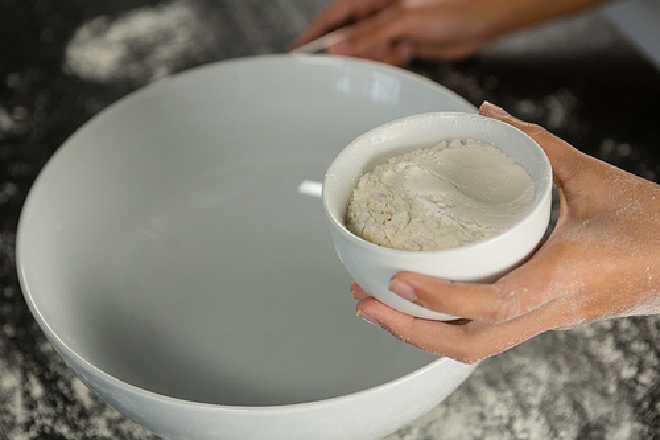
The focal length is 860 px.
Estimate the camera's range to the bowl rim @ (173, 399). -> About 44.0 cm.
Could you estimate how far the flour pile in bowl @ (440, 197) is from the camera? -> About 44.2 cm.
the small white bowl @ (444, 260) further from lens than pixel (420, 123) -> no
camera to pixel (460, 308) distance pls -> 40.9 cm, roughly.
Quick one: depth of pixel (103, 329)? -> It's about 55.7 cm away.
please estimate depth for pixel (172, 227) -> It's 65.3 cm away.
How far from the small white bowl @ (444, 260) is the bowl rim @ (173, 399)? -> Around 15.6 cm, point to point.
